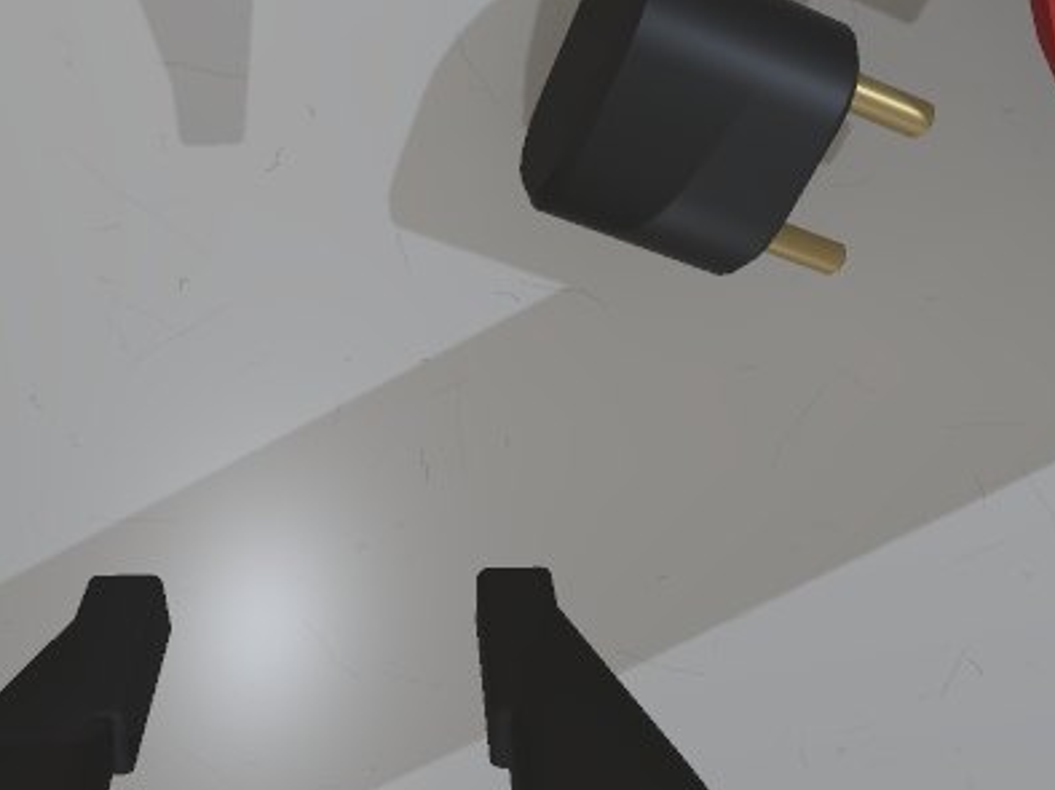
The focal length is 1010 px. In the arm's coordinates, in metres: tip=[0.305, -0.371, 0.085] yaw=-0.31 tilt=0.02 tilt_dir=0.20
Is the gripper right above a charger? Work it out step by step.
Charger: at (697, 113)
Going straight down, the gripper lands at: (333, 400)
Gap right in the picture ≈ 0.043 m
Gap up in the picture ≈ 0.049 m
Picture right, in the arm's axes = (cos(yaw), sin(yaw)) = (cos(-0.31), sin(-0.31)) = (0.952, -0.305)
Picture up, in the arm's axes = (-sin(yaw), cos(yaw)) = (0.305, 0.952)
Move = gap right × picture right + gap up × picture up = 0.043 × (0.952, -0.305) + 0.049 × (0.305, 0.952) = (0.056, 0.034) m
Target = tip + move = (0.305, -0.371) + (0.056, 0.034) = (0.361, -0.337) m
Distance to move = √(0.056² + 0.034²) = 0.066 m
Lined up (within 0.02 m)? 0.066 ≥ 0.02, so no
